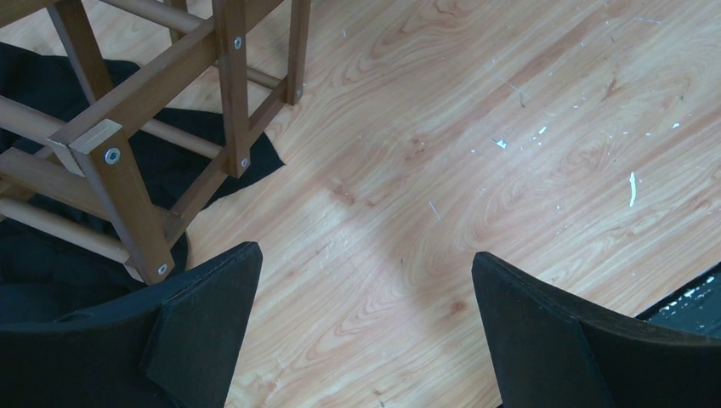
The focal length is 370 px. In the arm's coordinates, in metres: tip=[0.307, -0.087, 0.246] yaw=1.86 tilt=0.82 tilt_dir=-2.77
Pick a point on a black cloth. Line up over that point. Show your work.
Black cloth: at (59, 280)
Going straight down, the gripper lands at: (388, 213)
Gap right in the picture ~ -0.325 m
Gap up in the picture ~ -0.070 m
Picture right, in the arm's axes = (cos(yaw), sin(yaw)) = (cos(1.86), sin(1.86)) = (-0.285, 0.958)
Picture up, in the arm's axes = (-sin(yaw), cos(yaw)) = (-0.958, -0.285)
Move = gap right * picture right + gap up * picture up = -0.325 * (-0.285, 0.958) + (-0.070) * (-0.958, -0.285) = (0.160, -0.291) m
Goal = tip + move = (0.307, -0.087) + (0.160, -0.291) = (0.467, -0.378) m
Length of the move = sqrt(0.160**2 + (-0.291)**2) = 0.332 m
Lined up before moving (within 0.02 m)? 0.332 >= 0.02, so no
